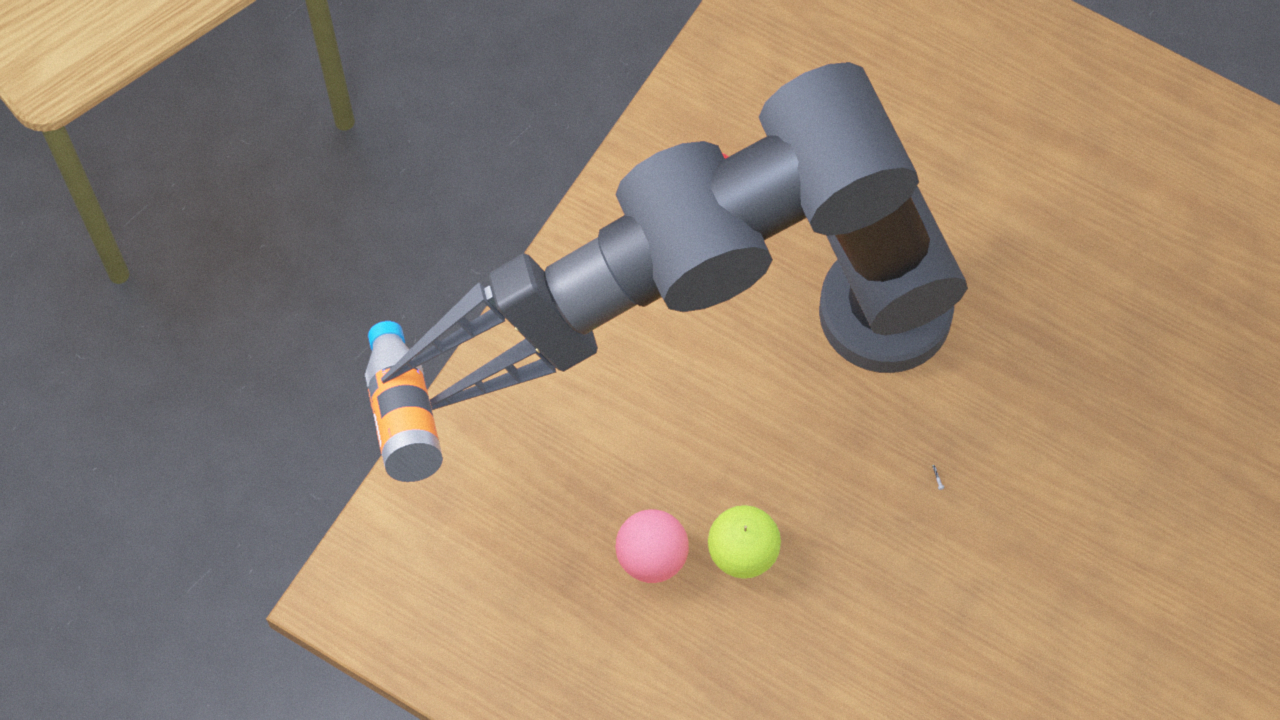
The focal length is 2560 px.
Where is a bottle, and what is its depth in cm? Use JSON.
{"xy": [401, 409], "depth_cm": 214.1}
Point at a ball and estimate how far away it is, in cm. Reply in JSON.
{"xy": [652, 546], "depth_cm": 229.7}
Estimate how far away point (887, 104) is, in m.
2.55
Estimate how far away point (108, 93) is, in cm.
310.3
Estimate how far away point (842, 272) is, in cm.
243.8
